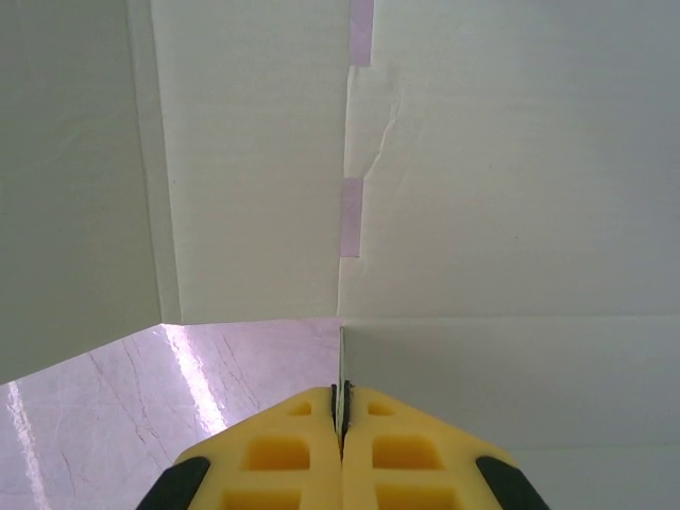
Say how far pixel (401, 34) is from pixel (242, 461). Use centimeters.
It comes to 9.0 cm.

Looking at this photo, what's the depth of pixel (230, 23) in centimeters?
About 9.5 cm from the camera.

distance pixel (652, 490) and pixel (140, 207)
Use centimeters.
They're about 19.0 cm apart.

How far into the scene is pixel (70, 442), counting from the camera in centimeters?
Estimated at 17.2 cm.

